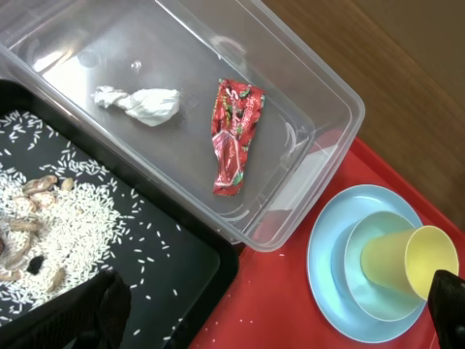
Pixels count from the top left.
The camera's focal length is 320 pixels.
What is the Euclidean distance from the gripper fingertips to the black tray near <198, 270> in cm? Just the number.
24.7
How much approach distance remains between the fingertips and the red tray near <266, 316> in cm? Just the number.
16.4
how far left-right is the red tray near <266, 316> relative to the hand
(in cm) Just the number. Positive means right.
-1.3
How much distance separates the camera from the red wrapper near <238, 103> in cm? Just the number.
36.1
